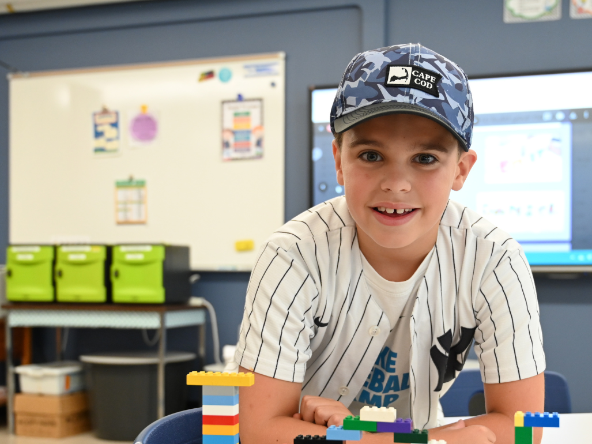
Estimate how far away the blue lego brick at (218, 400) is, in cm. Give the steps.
Edge pixels: (202, 400), (238, 400)
True size ≈ 4.3 cm
Size in the image = 238 − 202 = 36 px
Focal length ≈ 610 px
Distance from the camera = focal length × true size / size in the image = 610 × 4.3 / 36 = 72.9 cm
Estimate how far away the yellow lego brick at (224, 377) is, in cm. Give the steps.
Edge pixels: (186, 377), (254, 379)
True size ≈ 8.0 cm
Size in the image = √((254 − 186)² + (379 − 377)²) = 68 px
Distance from the camera = focal length × true size / size in the image = 610 × 8.0 / 68 = 71.8 cm
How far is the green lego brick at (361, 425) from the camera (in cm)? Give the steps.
Edge pixels: (343, 421), (376, 424)
True size ≈ 3.9 cm
Size in the image = √((376 − 343)² + (424 − 421)²) = 33 px
Distance from the camera = focal length × true size / size in the image = 610 × 3.9 / 33 = 72.1 cm
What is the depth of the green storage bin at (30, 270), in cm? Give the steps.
Edge pixels: (30, 244), (30, 301)
True size ≈ 35.0 cm
Size in the image = 301 − 244 = 57 px
Distance from the camera = focal length × true size / size in the image = 610 × 35.0 / 57 = 374.6 cm
